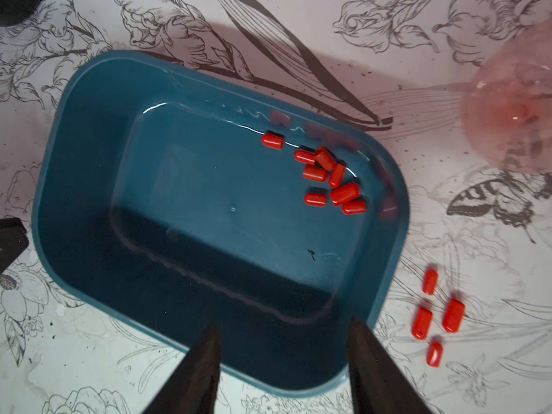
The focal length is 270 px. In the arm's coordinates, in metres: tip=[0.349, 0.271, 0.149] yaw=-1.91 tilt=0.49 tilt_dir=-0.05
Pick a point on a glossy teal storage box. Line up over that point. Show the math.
Glossy teal storage box: pixel (178, 232)
Where the gripper would land: (310, 250)
Offset right in the image ≈ -0.119 m
Offset up in the image ≈ 0.010 m
Image right, in the arm's axes = (cos(yaw), sin(yaw)) = (cos(-1.91), sin(-1.91)) = (-0.333, -0.943)
Image up, in the arm's axes = (-sin(yaw), cos(yaw)) = (0.943, -0.333)
Move = offset right × image right + offset up × image up = -0.119 × (-0.333, -0.943) + 0.010 × (0.943, -0.333) = (0.049, 0.109) m
New position = tip + move = (0.349, 0.271) + (0.049, 0.109) = (0.398, 0.380) m
Length of the move = √(0.049² + 0.109²) = 0.120 m
Already lined up (within 0.02 m)? 0.120 ≥ 0.02, so no
